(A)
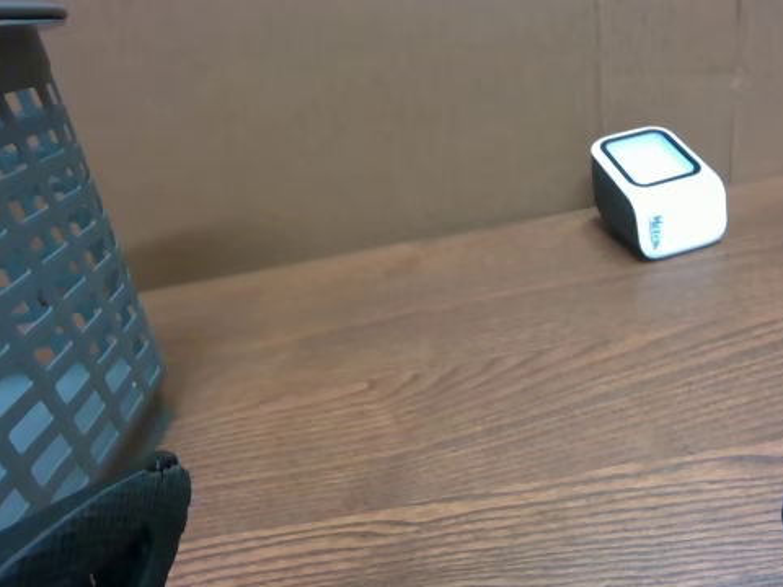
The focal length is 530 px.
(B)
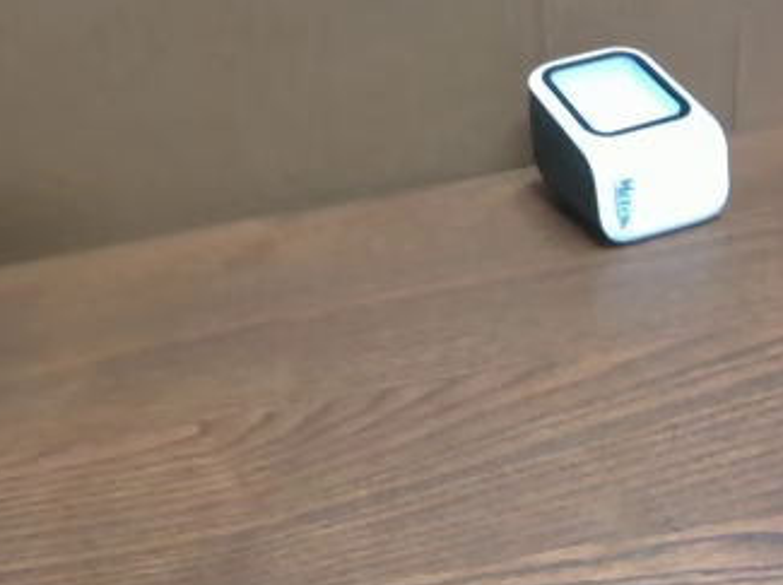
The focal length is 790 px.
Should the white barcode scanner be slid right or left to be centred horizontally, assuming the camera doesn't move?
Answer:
left
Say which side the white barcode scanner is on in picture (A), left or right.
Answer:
right
